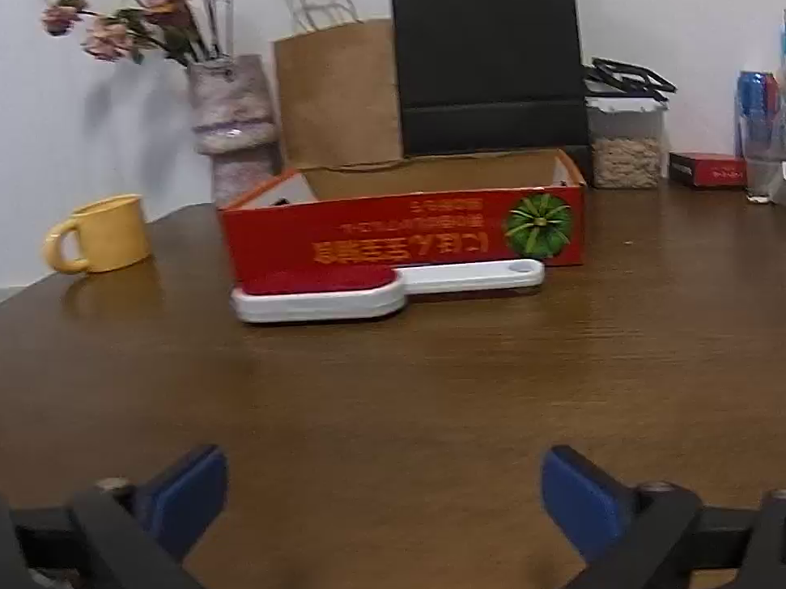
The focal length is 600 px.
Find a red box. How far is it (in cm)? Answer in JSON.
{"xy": [516, 204], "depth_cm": 49.0}
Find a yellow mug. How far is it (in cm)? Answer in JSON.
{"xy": [108, 229], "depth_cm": 66.6}
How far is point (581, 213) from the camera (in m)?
0.483
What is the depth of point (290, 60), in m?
0.879
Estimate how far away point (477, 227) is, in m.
0.504
